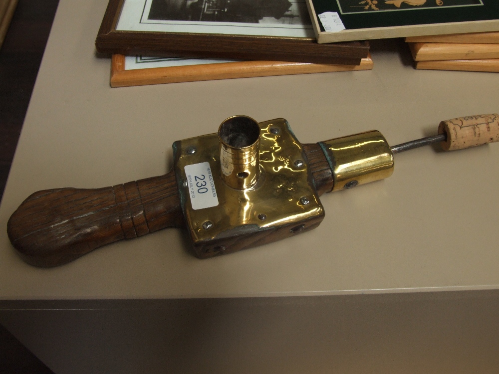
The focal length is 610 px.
Operator: What's the metal rod's width, in centimeters?
Robot: approximately 0.6 cm
Operator: Can you estimate how wide the brass cylinder at (239, 151) actually is, in centimeters?
Robot: approximately 2.9 cm
Operator: If I drew a straight line from the wooden handle at (109, 214) to the brass cylinder at (239, 151), how long would it be, in centimeters?
Robot: approximately 11.1 cm
Operator: From the camera, how far is the wooden handle at (109, 214), in centimeters?
Robot: approximately 46.0 cm
Operator: Length of the wooden handle at (109, 214) (longest side), in centimeters?
Robot: approximately 24.8 cm
Operator: Before I do anything, I need to know how wide the brass body plate is. Answer in centimeters.
Robot: approximately 10.2 cm
